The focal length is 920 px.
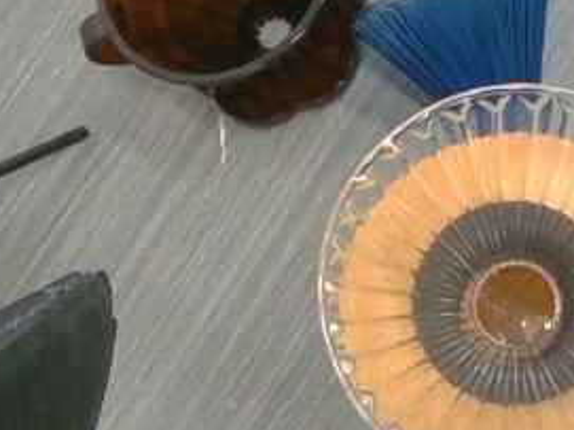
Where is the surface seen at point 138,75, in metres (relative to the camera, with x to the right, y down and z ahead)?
(-0.075, -0.072, 0.481)

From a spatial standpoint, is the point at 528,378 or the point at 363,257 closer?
the point at 528,378

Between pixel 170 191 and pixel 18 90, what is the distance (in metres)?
0.108

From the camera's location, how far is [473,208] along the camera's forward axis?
270 millimetres

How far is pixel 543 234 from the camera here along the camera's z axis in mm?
262

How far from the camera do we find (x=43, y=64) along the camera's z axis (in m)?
0.500

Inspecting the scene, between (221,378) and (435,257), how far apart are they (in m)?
0.192

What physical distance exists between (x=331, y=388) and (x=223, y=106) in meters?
0.143

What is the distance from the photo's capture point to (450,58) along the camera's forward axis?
37.8cm

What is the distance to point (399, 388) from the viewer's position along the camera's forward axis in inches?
10.50

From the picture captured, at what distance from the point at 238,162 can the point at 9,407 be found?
0.343 m

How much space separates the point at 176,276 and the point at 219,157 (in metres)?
0.061

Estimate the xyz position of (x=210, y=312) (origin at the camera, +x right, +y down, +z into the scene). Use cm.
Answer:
(-3.5, 4.6, 44.4)

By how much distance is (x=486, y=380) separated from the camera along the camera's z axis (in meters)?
0.260

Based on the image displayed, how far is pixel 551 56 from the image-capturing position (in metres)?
0.413

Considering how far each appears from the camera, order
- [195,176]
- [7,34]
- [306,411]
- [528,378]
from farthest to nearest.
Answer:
[7,34] > [195,176] > [306,411] > [528,378]

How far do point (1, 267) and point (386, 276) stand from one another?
0.273 m

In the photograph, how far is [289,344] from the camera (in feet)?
1.409

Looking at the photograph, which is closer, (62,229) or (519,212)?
(519,212)

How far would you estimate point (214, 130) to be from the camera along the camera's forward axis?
0.462 meters

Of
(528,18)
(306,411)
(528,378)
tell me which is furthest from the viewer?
(306,411)

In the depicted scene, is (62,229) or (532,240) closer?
(532,240)

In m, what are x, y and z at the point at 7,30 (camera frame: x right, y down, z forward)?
(-0.150, -0.100, 0.511)
